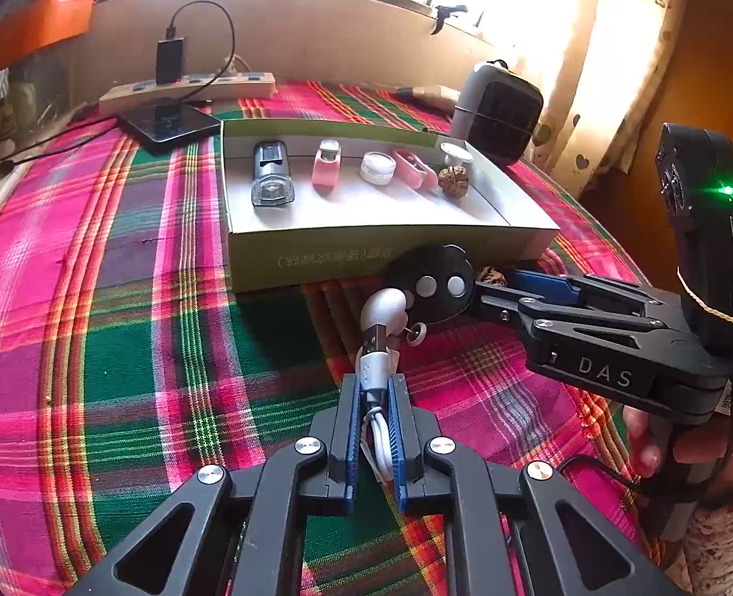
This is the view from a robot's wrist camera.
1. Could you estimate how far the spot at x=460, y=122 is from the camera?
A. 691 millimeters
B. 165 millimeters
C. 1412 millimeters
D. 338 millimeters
D.
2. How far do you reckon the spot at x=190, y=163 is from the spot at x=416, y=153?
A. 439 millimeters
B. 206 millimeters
B.
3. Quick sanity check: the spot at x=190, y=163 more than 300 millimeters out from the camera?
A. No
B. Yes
A.
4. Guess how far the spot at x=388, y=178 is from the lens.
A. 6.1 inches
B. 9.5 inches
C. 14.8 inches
B.
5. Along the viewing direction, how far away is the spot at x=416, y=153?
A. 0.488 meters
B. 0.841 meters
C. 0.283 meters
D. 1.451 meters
C.
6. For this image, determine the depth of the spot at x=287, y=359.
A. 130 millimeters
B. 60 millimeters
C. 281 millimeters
A.
